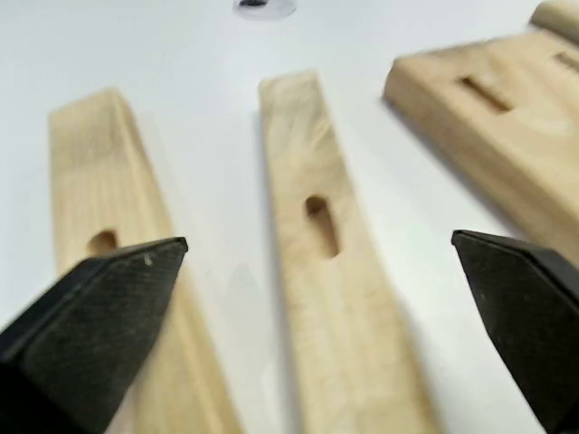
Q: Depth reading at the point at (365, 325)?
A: 0.092 m
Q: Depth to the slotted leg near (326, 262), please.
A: 0.104 m
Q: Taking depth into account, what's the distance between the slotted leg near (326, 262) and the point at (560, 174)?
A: 0.118 m
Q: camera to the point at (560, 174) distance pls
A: 0.125 m
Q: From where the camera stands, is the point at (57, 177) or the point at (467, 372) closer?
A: the point at (467, 372)
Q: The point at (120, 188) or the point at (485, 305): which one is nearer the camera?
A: the point at (485, 305)
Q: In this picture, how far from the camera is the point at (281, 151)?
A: 0.136 m
